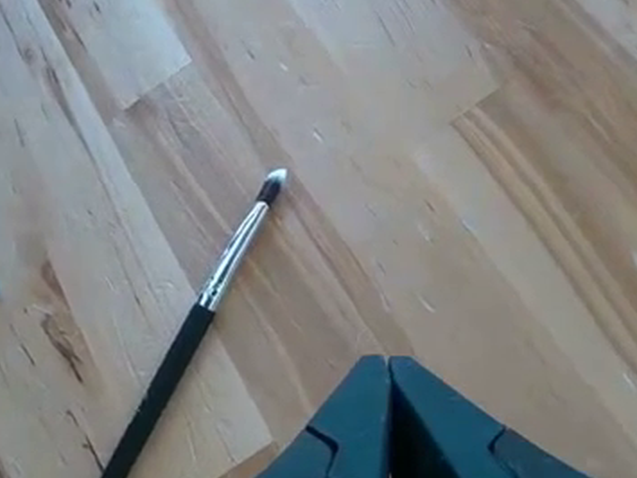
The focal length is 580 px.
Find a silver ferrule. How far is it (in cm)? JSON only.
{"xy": [234, 252], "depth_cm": 19.6}
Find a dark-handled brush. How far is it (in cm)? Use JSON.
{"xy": [191, 333], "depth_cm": 19.2}
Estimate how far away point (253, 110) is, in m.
0.216
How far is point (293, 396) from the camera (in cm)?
18.3
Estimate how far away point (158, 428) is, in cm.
19.0
